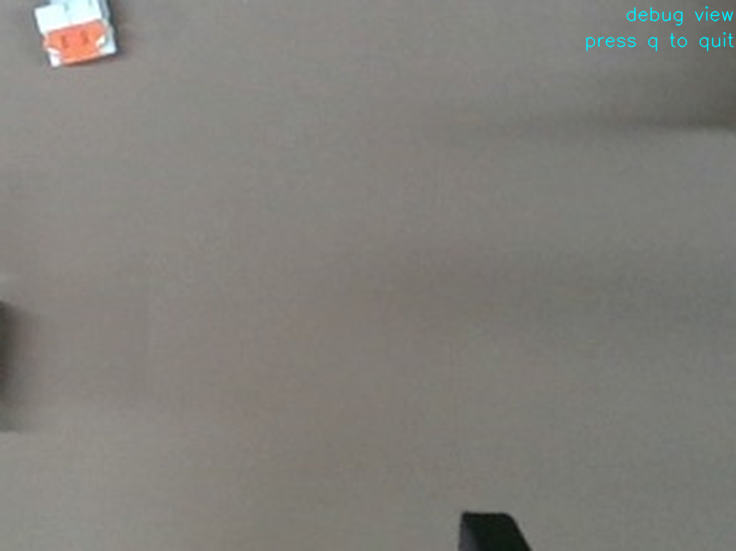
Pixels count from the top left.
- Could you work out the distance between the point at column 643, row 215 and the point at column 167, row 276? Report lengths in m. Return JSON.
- {"estimate_m": 0.287}
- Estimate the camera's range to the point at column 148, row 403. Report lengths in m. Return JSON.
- {"estimate_m": 0.650}
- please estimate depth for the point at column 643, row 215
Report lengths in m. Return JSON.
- {"estimate_m": 0.641}
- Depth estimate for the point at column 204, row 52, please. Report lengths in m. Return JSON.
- {"estimate_m": 0.591}
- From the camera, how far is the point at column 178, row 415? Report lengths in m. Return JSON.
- {"estimate_m": 0.654}
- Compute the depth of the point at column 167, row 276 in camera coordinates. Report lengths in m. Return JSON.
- {"estimate_m": 0.628}
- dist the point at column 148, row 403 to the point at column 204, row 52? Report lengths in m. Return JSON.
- {"estimate_m": 0.223}
